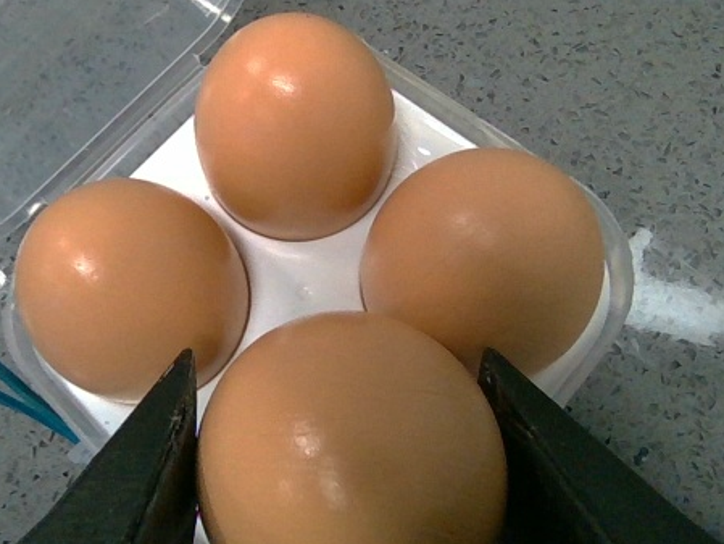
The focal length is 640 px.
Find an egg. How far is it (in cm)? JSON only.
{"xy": [350, 468], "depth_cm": 6.8}
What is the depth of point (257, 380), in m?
0.08
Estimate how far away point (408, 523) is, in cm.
6.7
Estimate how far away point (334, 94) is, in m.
0.11
